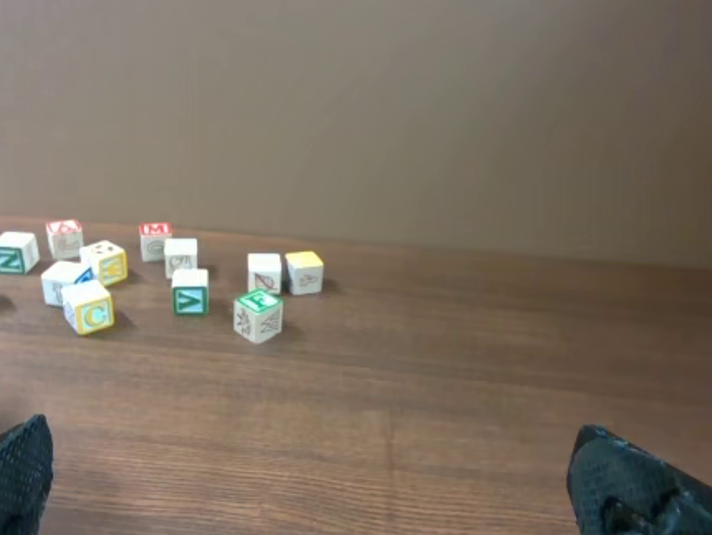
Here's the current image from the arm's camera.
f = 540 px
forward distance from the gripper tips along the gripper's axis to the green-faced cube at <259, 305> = 30.6 cm
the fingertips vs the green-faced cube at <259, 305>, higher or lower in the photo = lower
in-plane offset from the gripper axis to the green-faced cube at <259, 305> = left 4.4 cm, down 14.7 cm
